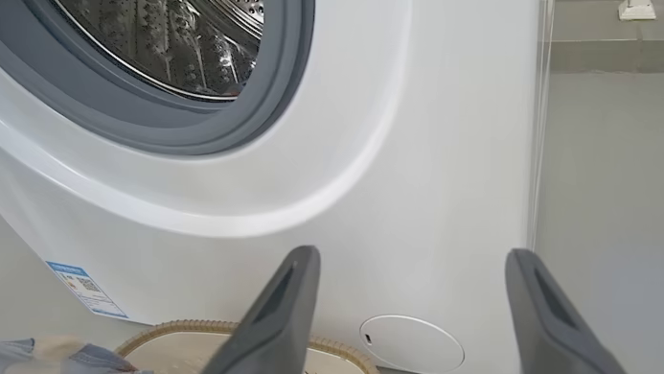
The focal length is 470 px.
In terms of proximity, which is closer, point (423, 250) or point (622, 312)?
point (423, 250)

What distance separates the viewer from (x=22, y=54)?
0.413m

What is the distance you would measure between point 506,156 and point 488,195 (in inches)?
1.31

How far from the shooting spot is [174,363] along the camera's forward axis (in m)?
0.480

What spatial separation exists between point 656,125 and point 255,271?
0.680 m

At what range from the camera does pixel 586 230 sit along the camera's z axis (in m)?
0.583

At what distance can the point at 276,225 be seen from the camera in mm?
399

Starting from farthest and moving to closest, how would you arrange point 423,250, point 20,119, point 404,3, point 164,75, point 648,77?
point 648,77 > point 164,75 > point 20,119 > point 423,250 > point 404,3

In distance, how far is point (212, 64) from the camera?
60.3cm

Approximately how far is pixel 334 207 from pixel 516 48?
178mm

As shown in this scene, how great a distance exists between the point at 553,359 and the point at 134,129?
402 mm

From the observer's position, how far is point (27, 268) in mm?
821

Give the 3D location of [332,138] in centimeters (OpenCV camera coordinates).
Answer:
(0.2, -3.4, 33.6)

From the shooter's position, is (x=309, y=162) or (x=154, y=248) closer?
(x=309, y=162)

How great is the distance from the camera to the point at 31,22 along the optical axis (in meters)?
0.428

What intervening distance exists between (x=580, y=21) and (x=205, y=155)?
0.845 m

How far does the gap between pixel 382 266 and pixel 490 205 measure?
4.50 inches

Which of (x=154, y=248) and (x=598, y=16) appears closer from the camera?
(x=154, y=248)

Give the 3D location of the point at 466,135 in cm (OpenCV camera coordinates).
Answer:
(8.1, -3.1, 27.4)

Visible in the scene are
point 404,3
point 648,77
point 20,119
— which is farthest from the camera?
point 648,77

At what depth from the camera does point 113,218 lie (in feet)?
1.571

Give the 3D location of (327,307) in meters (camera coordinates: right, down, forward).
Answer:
(-0.002, 0.113, 0.447)

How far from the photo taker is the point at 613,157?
26.54 inches
